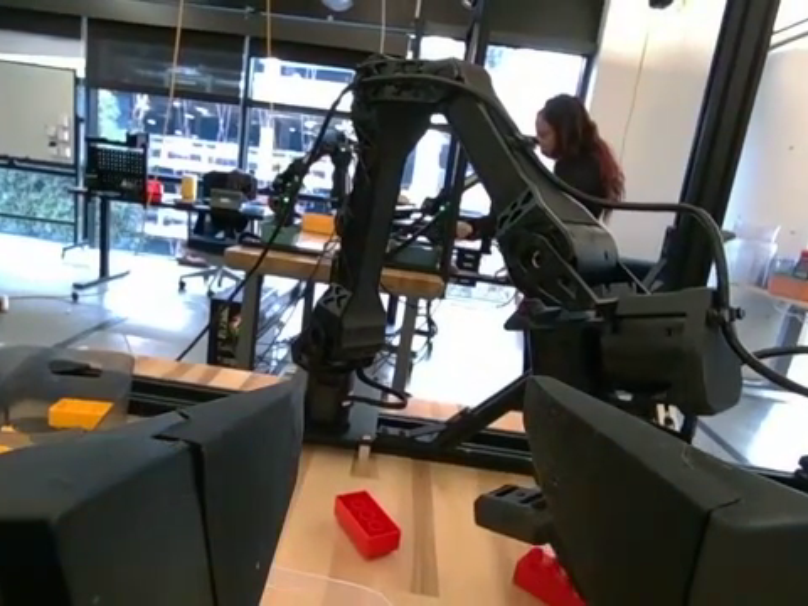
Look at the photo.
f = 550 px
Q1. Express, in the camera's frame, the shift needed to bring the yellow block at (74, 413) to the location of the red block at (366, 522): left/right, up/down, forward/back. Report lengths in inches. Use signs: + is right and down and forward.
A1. (+11.9, +3.1, -3.4)

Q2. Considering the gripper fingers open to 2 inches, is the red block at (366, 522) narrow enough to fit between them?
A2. Yep.

